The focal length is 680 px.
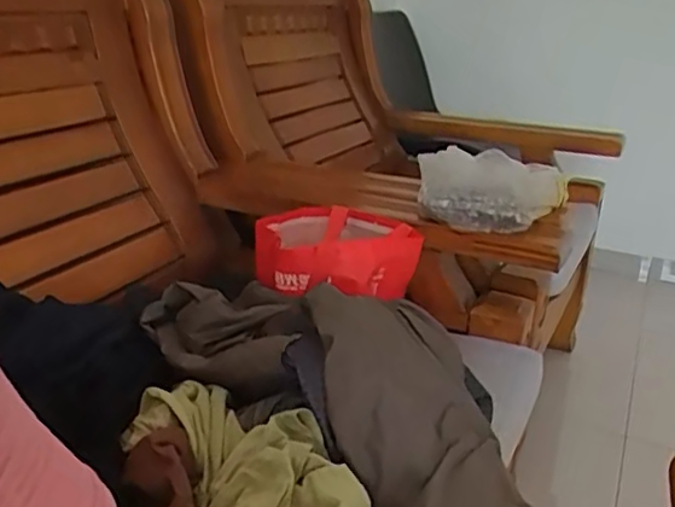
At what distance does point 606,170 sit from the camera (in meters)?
1.48

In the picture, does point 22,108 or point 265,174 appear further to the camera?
point 265,174

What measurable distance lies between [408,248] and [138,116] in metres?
0.51

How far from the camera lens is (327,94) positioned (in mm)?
1643

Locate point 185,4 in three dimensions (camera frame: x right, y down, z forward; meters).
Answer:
(-0.279, -0.458, 1.241)

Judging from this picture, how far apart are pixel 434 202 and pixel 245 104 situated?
54.0cm

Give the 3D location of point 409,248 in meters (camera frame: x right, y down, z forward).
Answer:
(0.098, -0.007, 0.911)

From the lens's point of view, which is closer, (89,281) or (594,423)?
(89,281)

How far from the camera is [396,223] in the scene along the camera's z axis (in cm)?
98.7

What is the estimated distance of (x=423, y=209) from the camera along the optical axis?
0.99m

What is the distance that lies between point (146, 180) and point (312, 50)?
27.17 inches

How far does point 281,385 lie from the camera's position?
665 mm

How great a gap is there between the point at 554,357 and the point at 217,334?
3.693 feet

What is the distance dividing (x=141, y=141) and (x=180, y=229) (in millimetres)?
155

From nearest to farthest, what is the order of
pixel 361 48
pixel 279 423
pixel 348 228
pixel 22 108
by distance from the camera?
pixel 279 423 < pixel 22 108 < pixel 348 228 < pixel 361 48

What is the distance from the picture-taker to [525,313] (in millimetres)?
972

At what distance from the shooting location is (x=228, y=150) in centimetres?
128.2

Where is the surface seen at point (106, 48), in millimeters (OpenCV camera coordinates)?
(-363, -322, 1064)

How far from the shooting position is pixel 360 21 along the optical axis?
6.292 ft

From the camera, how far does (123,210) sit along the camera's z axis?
104.1 centimetres

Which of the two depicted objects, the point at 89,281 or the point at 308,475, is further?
the point at 89,281

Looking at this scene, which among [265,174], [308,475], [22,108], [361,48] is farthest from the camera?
[361,48]

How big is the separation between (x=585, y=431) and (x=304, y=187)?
844 millimetres
